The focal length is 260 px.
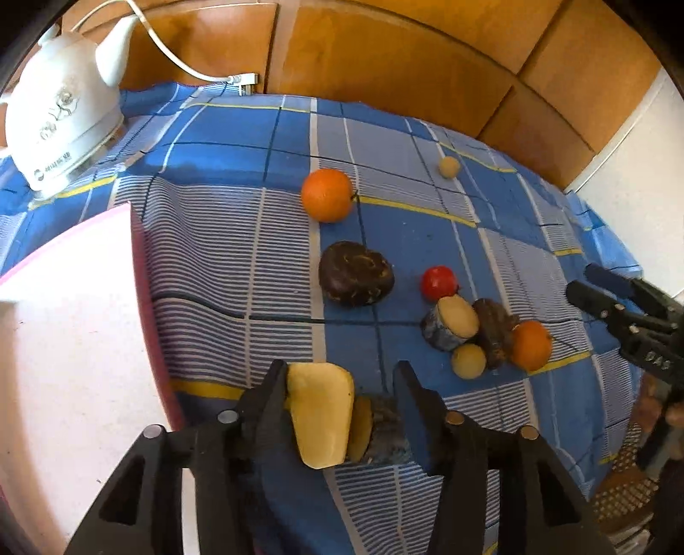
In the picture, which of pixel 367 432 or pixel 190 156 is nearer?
pixel 367 432

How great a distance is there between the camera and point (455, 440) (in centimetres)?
6.2

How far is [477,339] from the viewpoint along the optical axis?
155 millimetres

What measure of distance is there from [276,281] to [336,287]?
0.04 metres

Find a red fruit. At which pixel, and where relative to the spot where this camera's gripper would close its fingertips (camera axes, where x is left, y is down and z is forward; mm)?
(439, 283), offset (-67, -45, 37)

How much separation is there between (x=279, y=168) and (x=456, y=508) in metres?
0.23

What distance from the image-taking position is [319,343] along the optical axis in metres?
0.14

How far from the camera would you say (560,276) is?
263mm

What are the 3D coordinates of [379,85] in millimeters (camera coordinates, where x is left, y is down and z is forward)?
(-60, -321, 295)

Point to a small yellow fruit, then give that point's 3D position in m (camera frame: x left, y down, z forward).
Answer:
(469, 361), at (-0.081, 0.040, 0.147)

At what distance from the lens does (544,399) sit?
0.549ft

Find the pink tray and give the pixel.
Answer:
(85, 299)

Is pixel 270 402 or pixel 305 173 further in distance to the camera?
pixel 305 173

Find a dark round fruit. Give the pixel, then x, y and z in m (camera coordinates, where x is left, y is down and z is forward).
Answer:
(355, 273), at (-0.009, -0.013, 0.146)

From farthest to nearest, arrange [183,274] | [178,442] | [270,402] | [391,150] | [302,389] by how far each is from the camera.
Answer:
[391,150]
[183,274]
[302,389]
[270,402]
[178,442]

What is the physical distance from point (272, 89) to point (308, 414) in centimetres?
40.9

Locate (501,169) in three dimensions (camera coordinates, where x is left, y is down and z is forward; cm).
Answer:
(-26.9, -21.5, 33.7)

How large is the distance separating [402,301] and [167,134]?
0.912ft

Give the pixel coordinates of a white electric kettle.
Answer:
(64, 124)

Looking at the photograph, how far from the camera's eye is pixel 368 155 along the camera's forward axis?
242mm

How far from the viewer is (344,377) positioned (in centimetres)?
10.5

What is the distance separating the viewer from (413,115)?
1.138 ft
